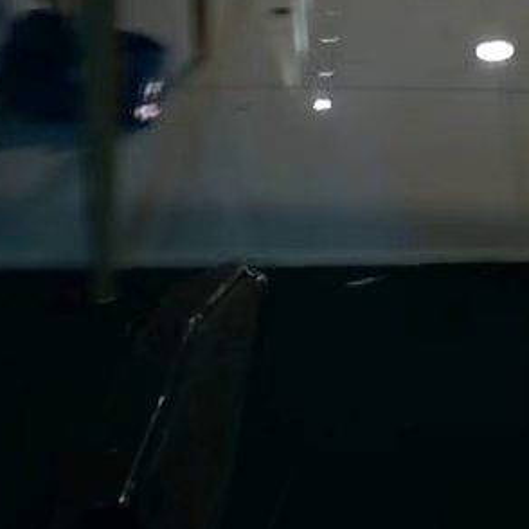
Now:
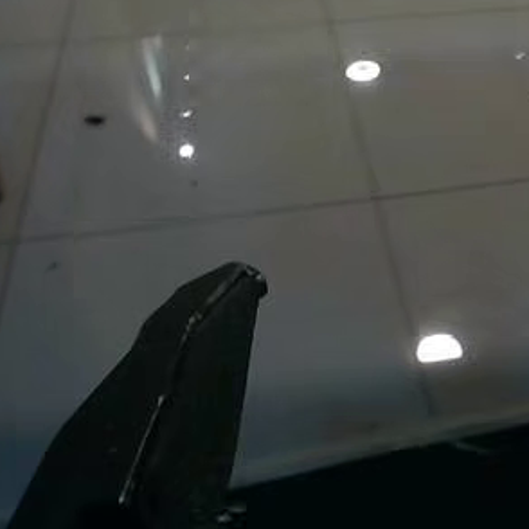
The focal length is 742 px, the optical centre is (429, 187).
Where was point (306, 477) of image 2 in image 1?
[425, 268]
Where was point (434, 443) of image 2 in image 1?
out of view
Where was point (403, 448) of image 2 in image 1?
[504, 262]
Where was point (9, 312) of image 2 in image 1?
[209, 133]
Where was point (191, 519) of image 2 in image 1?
on the gripper
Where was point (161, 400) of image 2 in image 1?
on the gripper
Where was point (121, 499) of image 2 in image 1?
on the gripper
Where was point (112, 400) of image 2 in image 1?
on the gripper
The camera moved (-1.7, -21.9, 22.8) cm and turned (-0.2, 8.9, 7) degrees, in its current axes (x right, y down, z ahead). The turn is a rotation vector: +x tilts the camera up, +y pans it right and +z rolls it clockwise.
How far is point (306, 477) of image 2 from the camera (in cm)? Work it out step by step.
In image 1: (425, 268)
Lens distortion: small
Without the rotation = (425, 268) rotated by (0.2, -8.9, -7) degrees = (319, 273)
Parallax in y = 273 - 477 = -204 px
Pixels from centre = 273 - 187 = 86 px
Depth = (focal length * move down - pixels from centre * move ahead) / parallax = (742 * (-21.9) - 86 * 22.8) / (-204) = (-16249.8 - 1960.8) / (-204) = -18210.6 / (-204) = 89.3 cm
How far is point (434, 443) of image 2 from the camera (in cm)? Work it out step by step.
In image 1: out of view, so can't triangulate
Depth by eye ≈ 92.8 cm
